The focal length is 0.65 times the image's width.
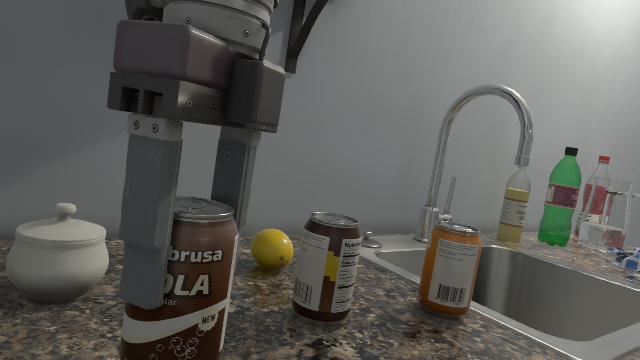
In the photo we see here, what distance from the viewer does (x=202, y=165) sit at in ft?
2.365

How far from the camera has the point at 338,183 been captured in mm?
902

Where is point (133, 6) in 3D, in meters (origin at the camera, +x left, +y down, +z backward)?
(0.130, -0.121, -0.293)

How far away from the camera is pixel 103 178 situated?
2.084 feet

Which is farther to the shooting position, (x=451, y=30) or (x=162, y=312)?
(x=451, y=30)

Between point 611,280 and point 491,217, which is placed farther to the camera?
point 491,217

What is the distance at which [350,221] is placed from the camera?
474 mm

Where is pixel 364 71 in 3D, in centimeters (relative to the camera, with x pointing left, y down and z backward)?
(-9.4, -22.9, -89.1)

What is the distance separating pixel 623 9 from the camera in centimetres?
154.4

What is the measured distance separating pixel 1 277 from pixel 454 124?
974mm

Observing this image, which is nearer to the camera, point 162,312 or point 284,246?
point 162,312

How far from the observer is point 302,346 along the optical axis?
404 millimetres

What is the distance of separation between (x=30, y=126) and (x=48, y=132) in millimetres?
22

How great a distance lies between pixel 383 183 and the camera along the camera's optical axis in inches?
38.58

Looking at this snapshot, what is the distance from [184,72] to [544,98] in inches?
54.19

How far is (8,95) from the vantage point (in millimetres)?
553

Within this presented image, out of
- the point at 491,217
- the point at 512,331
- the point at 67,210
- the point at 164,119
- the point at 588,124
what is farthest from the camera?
the point at 588,124

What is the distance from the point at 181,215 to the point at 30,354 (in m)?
0.198

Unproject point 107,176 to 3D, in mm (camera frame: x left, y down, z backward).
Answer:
(321, -5, -638)

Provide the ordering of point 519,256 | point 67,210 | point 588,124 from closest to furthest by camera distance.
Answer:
1. point 67,210
2. point 519,256
3. point 588,124

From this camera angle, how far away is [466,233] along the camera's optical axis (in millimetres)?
514

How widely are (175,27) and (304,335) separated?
32.4cm

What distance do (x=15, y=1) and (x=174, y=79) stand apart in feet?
1.615
